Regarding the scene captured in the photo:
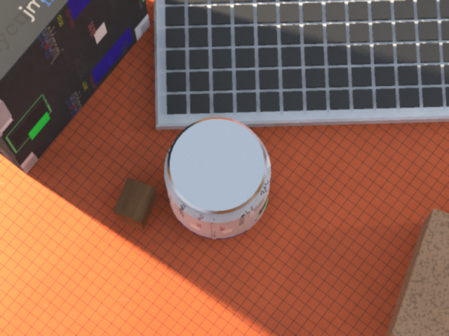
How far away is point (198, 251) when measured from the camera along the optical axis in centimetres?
109.5

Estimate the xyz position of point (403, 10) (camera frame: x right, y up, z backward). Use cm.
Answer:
(14.8, 13.1, -112.3)

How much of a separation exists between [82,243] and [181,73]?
16.1 centimetres

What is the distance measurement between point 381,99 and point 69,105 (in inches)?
9.95

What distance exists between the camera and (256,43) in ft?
3.68

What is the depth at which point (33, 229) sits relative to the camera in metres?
1.10

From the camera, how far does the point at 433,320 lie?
3.351 ft

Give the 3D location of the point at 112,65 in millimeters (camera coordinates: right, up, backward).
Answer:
(-92, 85, -1120)

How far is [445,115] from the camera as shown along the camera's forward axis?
1.10m

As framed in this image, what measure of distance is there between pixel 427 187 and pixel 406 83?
0.284ft

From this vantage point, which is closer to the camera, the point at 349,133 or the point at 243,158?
the point at 243,158

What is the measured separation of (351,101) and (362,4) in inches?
3.28

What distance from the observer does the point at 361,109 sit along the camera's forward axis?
110.7 centimetres

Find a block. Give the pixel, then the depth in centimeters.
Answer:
[135,204], 107.0 centimeters

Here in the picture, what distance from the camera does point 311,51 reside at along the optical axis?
1115 millimetres

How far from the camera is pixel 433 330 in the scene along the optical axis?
3.346 ft
